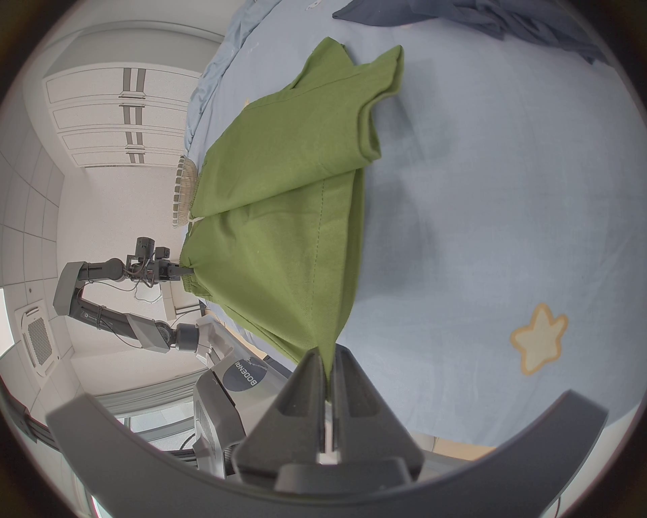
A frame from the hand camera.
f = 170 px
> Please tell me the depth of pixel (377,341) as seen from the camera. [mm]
114 mm
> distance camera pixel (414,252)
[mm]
93 mm
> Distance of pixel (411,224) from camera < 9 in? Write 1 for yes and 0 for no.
1
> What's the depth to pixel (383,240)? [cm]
10.6 cm
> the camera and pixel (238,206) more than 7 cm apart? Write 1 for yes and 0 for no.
1
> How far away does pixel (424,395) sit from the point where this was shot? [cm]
9.1 cm
